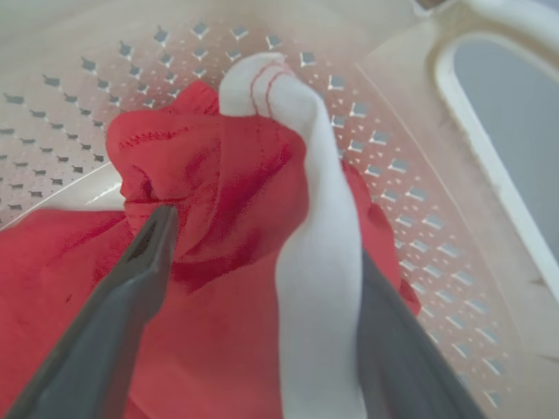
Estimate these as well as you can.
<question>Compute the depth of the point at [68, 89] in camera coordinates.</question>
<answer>about 11.2 centimetres</answer>
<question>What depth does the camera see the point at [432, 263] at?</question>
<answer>about 16.9 centimetres</answer>
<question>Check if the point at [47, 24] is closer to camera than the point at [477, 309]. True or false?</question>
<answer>true</answer>
